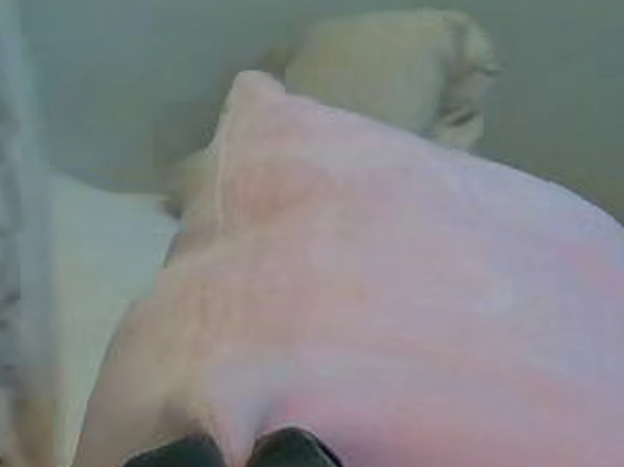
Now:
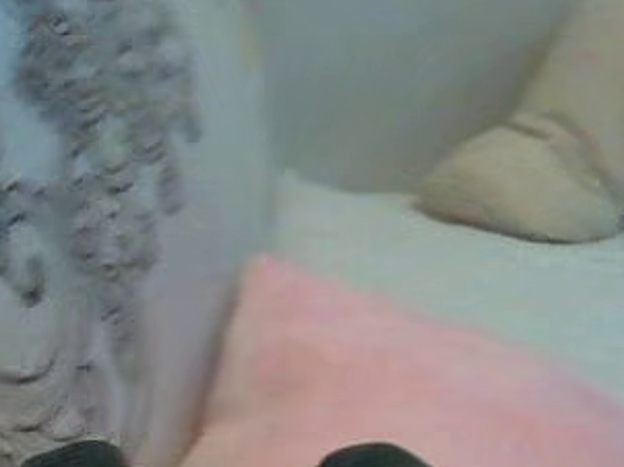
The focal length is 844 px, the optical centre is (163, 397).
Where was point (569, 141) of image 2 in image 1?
hidden
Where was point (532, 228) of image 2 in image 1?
hidden
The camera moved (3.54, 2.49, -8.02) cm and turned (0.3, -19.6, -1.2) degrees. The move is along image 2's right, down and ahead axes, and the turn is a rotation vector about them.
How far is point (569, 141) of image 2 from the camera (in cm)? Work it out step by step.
Match in image 1: hidden, so can't triangulate
Depth by eye ≈ 97.6 cm
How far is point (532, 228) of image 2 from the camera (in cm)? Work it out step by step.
Match in image 1: hidden, so can't triangulate
Depth by eye ≈ 96.2 cm
